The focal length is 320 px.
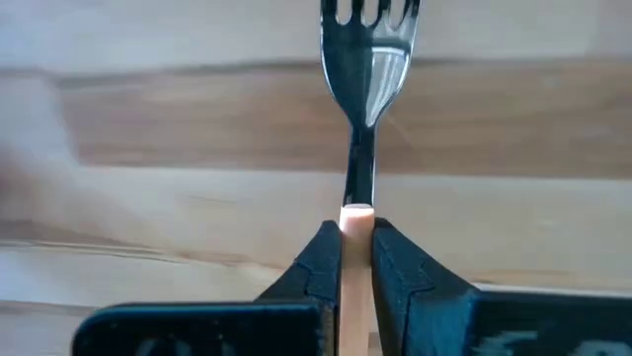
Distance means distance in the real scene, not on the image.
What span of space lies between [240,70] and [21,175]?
0.419ft

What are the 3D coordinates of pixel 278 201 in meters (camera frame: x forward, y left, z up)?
(0.143, 0.019, -0.010)

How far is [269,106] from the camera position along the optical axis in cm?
12.6

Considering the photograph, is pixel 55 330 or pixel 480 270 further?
pixel 55 330

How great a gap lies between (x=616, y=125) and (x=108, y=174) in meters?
0.21

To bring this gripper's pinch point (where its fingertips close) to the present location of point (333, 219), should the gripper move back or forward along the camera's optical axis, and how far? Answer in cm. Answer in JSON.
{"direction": "forward", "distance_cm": 3.4}

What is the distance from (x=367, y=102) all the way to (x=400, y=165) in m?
0.04

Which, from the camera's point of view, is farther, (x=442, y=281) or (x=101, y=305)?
(x=101, y=305)

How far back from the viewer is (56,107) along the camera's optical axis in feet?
0.45

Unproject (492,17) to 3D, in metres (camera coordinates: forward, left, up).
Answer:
(0.105, -0.056, 0.053)

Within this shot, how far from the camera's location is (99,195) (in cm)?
15.4

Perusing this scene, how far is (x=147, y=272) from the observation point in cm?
17.1

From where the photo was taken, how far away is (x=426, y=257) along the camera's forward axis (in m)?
0.08

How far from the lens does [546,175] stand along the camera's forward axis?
0.12 m

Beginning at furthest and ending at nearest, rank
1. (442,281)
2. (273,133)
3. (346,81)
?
(273,133)
(346,81)
(442,281)

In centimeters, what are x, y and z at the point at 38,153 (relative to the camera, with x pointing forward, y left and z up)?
(14.9, 13.4, 1.2)

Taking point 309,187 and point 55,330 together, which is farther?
point 55,330

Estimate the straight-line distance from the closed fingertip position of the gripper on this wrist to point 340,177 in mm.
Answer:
32

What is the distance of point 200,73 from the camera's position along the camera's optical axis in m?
0.12

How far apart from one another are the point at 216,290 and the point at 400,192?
0.11 meters

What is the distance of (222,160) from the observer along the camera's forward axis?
0.14 meters

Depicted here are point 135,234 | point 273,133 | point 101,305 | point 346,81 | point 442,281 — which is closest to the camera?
point 442,281

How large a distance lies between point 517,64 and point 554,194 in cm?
5.4

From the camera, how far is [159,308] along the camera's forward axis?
0.112 feet

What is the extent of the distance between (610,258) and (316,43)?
150mm

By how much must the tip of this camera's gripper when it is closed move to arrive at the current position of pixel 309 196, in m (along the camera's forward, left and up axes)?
(0.031, 0.016, 0.011)

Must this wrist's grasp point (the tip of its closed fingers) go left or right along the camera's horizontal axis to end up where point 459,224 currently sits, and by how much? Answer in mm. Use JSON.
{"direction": "right", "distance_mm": 48}
